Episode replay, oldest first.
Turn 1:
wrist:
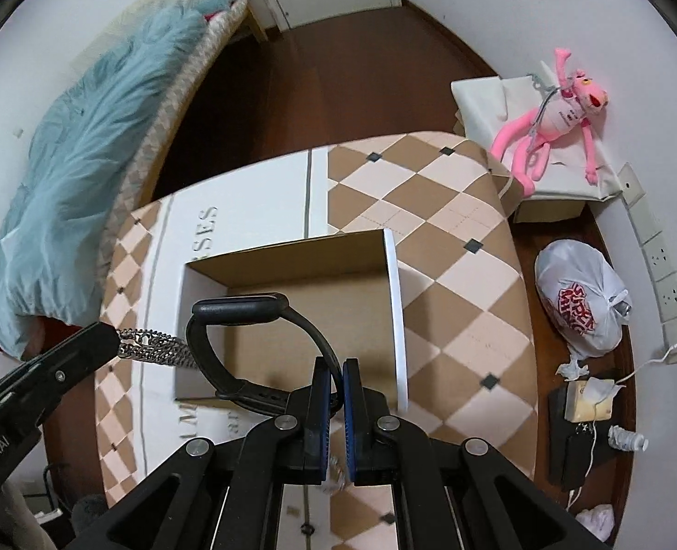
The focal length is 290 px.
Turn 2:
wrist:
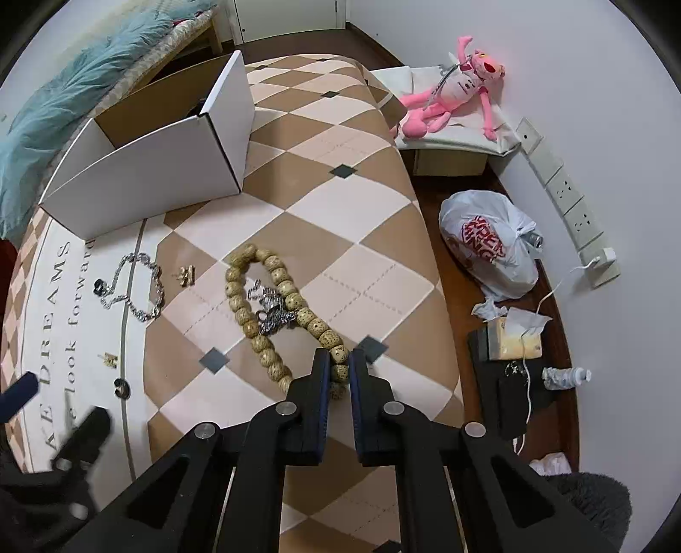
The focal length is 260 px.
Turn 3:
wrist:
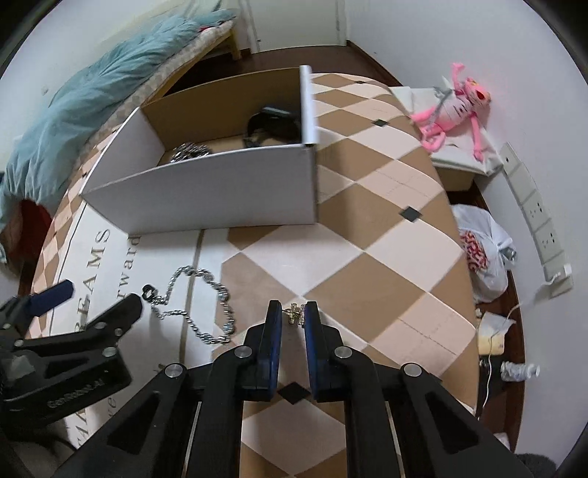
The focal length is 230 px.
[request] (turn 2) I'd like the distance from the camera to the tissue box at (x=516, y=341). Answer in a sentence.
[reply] The camera sees the tissue box at (x=516, y=341) at a depth of 46.6 centimeters.
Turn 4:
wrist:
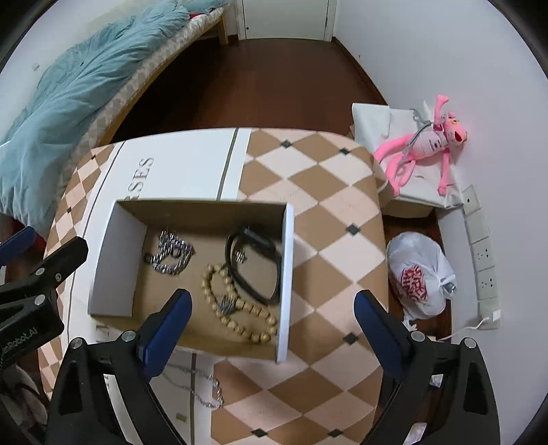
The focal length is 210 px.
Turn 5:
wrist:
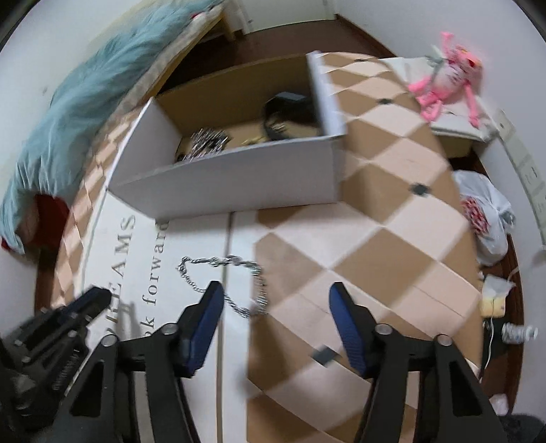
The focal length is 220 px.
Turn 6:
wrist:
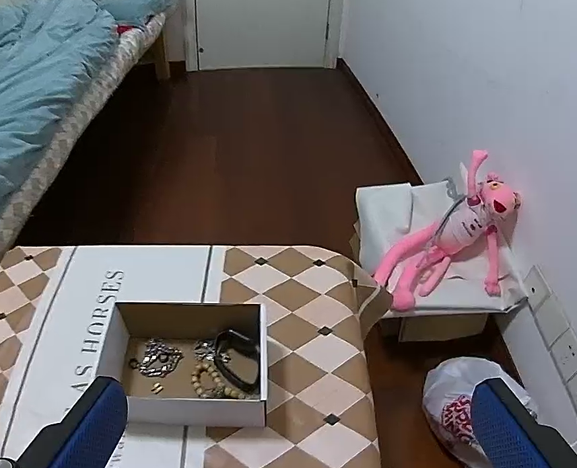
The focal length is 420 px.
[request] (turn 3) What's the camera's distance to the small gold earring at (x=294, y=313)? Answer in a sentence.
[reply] In camera coordinates, the small gold earring at (x=294, y=313) has a depth of 13.4 centimeters.
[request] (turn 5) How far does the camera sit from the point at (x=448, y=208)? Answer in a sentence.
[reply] The distance between the lens and the point at (x=448, y=208) is 13.7 centimeters.
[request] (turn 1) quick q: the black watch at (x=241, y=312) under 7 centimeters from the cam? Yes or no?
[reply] no
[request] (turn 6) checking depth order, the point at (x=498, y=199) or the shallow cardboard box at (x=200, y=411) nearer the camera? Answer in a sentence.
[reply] Of the point at (x=498, y=199) and the shallow cardboard box at (x=200, y=411), the lower depth value goes to the shallow cardboard box at (x=200, y=411).
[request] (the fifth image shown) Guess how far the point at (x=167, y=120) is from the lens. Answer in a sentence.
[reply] The point at (x=167, y=120) has a depth from the camera of 21.7 centimeters.
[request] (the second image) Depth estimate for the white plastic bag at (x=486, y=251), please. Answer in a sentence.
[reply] The picture puts the white plastic bag at (x=486, y=251) at a depth of 47.4 centimeters.
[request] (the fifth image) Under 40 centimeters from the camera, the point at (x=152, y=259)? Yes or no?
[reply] yes
